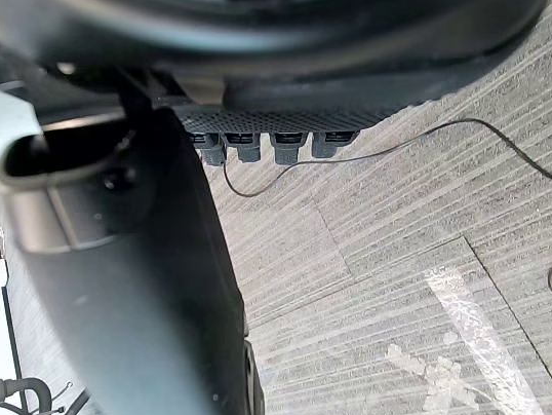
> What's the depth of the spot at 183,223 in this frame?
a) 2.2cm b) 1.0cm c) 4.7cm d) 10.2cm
c
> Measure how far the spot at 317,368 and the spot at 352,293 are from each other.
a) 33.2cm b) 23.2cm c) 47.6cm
b
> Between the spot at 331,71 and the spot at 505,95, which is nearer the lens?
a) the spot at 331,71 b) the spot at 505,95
a
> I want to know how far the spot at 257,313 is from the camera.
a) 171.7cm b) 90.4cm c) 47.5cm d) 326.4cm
b
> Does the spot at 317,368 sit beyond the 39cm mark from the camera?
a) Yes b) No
a
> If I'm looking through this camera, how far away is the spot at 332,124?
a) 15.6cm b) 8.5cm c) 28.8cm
b
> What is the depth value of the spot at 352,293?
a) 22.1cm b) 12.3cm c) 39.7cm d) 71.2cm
d
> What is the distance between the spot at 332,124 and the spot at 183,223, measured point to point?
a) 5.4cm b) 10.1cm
a
